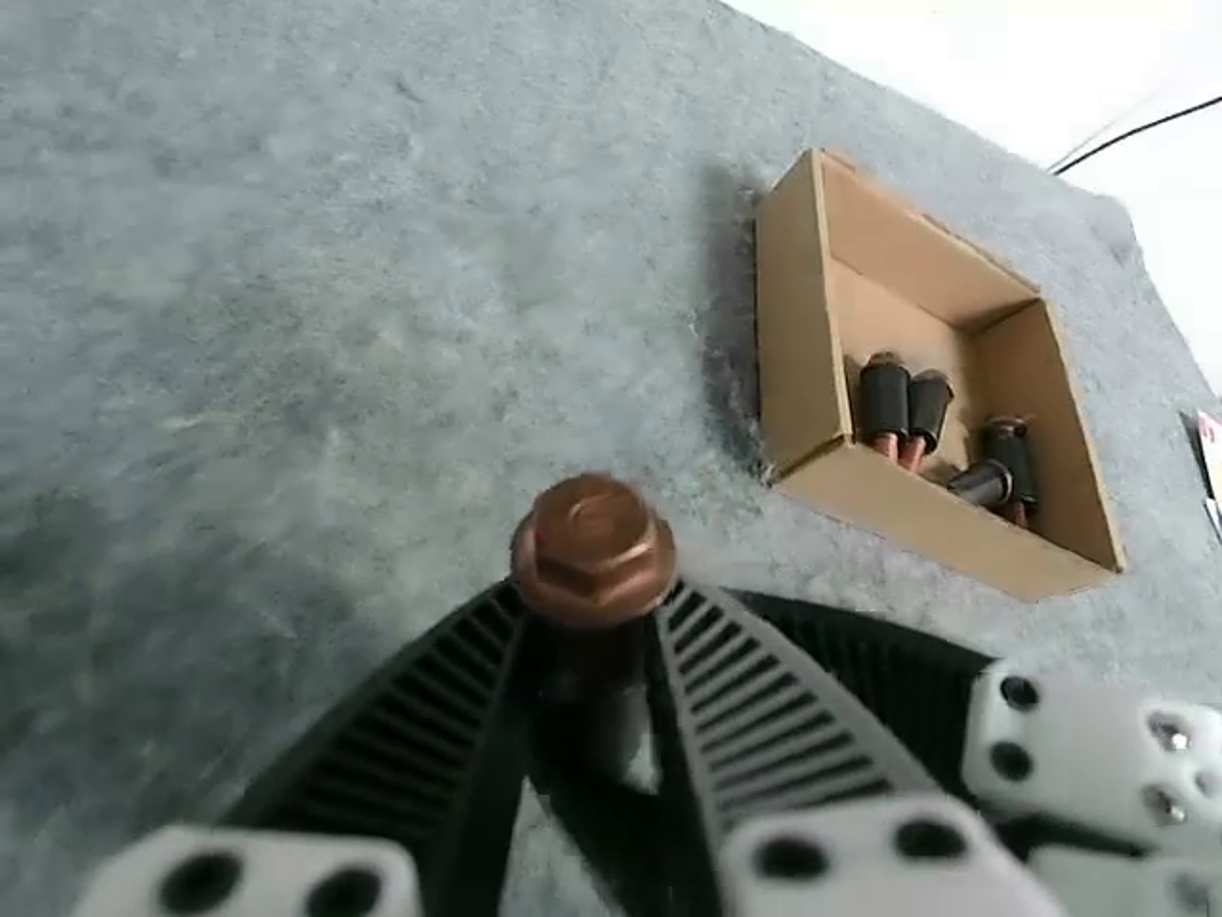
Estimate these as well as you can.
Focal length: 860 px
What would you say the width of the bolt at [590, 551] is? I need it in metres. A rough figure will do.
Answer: About 0.02 m.
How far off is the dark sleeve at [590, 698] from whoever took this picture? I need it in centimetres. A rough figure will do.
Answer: 12 cm.
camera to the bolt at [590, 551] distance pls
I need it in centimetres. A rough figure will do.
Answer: I'd estimate 11 cm.
